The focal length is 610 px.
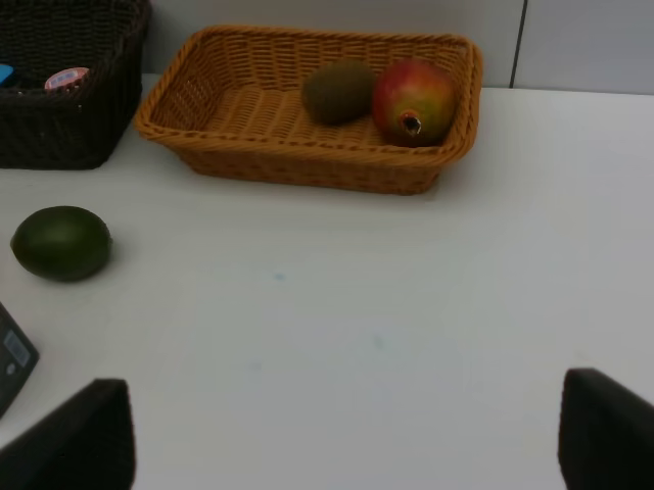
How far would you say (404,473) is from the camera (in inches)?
15.02

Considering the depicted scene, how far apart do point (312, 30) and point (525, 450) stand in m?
0.459

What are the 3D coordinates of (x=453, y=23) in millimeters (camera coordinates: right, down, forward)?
(133, -233, 642)

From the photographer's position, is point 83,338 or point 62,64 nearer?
point 83,338

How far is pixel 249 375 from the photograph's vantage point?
1.443 feet

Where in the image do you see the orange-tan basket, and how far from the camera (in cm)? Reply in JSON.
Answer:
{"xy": [306, 168], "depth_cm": 54.6}

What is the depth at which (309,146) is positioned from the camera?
20.64 inches

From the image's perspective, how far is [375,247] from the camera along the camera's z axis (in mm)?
515

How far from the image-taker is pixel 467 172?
1.876 ft

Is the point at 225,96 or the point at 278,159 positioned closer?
the point at 278,159

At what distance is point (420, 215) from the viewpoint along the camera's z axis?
1.761 feet

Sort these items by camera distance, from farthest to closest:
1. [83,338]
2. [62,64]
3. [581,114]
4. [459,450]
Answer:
[62,64] > [581,114] > [83,338] > [459,450]

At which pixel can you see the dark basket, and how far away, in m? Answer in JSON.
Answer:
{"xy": [61, 111], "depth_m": 0.544}

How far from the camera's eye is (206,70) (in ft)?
2.157

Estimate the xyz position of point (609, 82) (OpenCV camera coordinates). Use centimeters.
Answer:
(29.8, -17.5, 65.1)

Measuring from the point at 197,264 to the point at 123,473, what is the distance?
1.344 ft

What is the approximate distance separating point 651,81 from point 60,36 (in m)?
0.634

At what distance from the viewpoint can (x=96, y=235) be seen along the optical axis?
499mm

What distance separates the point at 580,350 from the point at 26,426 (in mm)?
386
